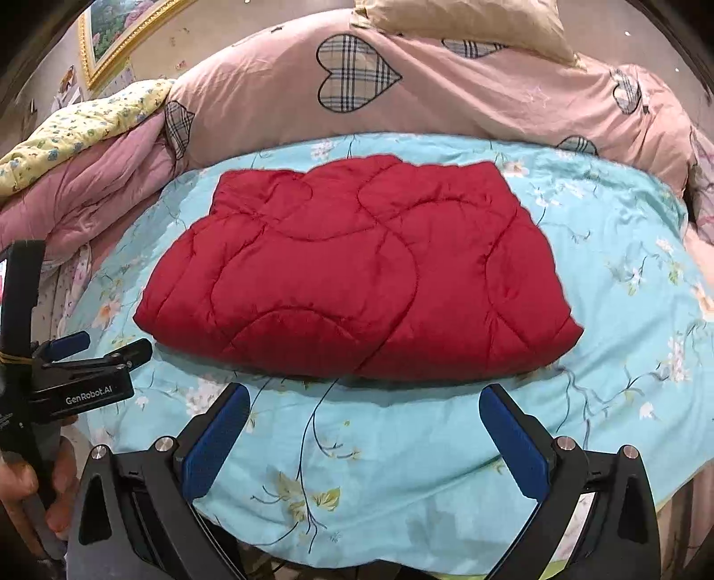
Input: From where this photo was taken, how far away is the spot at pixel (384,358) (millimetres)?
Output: 194 mm
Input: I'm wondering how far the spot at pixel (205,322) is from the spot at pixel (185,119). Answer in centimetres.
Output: 64.1 cm
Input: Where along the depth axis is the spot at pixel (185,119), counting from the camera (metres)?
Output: 0.480 m
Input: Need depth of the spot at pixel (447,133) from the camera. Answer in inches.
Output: 18.5 in
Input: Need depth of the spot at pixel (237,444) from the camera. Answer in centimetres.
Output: 21.5 cm
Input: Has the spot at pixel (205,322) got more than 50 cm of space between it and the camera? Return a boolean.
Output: false
